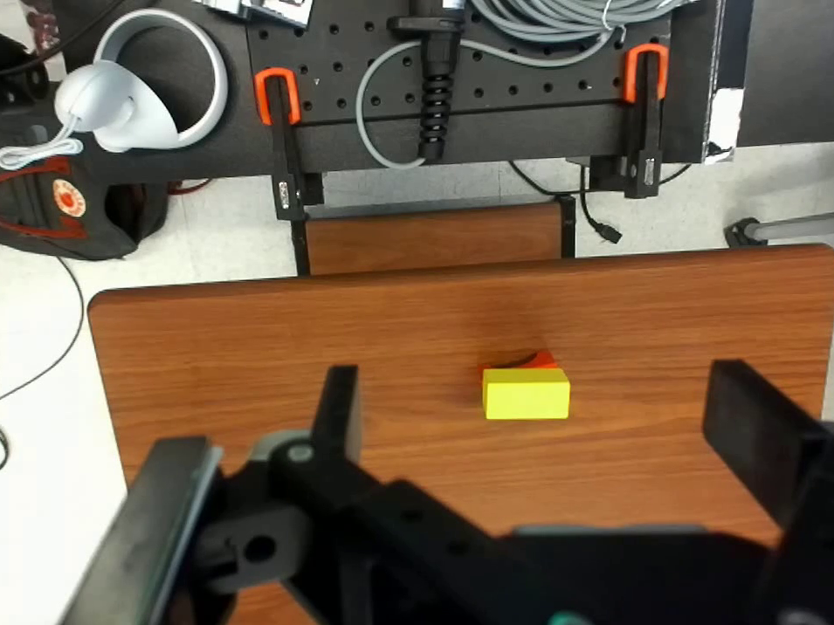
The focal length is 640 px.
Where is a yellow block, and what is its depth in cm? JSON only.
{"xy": [527, 394], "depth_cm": 47.1}
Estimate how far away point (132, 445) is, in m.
0.541
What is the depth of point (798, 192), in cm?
128.8
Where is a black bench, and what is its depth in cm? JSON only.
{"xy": [353, 146], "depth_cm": 50.2}
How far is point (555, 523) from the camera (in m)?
0.571
